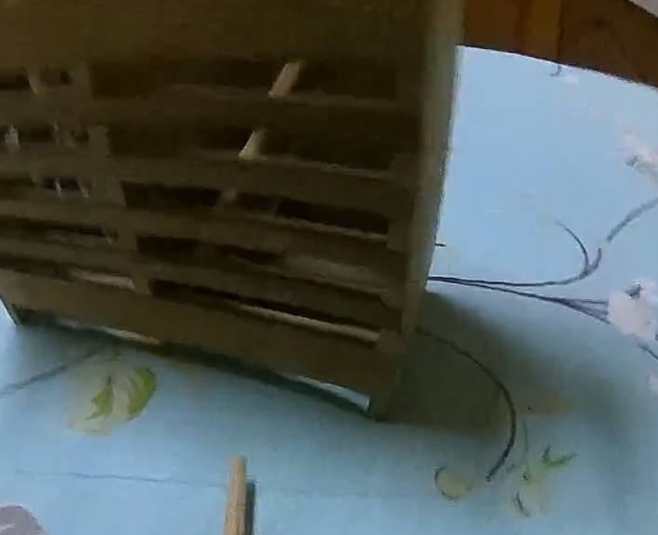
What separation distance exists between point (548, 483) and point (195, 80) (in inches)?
5.11

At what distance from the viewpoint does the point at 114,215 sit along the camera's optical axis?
0.457 ft

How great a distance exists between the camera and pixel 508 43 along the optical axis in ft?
3.55

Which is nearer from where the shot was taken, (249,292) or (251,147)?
(251,147)

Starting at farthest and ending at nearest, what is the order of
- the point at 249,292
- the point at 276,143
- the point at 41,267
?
1. the point at 41,267
2. the point at 249,292
3. the point at 276,143

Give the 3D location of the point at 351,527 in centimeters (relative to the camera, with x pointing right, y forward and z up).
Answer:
(0.7, 12.8, -6.2)

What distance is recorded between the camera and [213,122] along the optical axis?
116mm

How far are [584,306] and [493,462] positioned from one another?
3.14 inches

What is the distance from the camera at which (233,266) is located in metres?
0.14

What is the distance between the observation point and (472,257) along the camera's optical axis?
0.21 m

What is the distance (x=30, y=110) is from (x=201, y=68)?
1.93 inches

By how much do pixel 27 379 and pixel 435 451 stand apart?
0.13 m

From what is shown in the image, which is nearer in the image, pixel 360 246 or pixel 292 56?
pixel 292 56

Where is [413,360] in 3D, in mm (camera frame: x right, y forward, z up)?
(26, 172, -27)

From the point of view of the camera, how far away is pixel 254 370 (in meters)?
0.17

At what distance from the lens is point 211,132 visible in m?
0.12

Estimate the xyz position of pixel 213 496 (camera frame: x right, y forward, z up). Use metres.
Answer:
(-0.028, 0.134, -0.057)

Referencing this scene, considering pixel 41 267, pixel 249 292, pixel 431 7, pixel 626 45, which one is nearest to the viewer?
pixel 431 7

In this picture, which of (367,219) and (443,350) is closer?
(367,219)

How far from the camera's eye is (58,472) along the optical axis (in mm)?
137

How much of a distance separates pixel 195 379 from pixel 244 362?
1.6 cm

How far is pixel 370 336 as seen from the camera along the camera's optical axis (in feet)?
0.47

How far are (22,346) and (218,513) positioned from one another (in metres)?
0.10
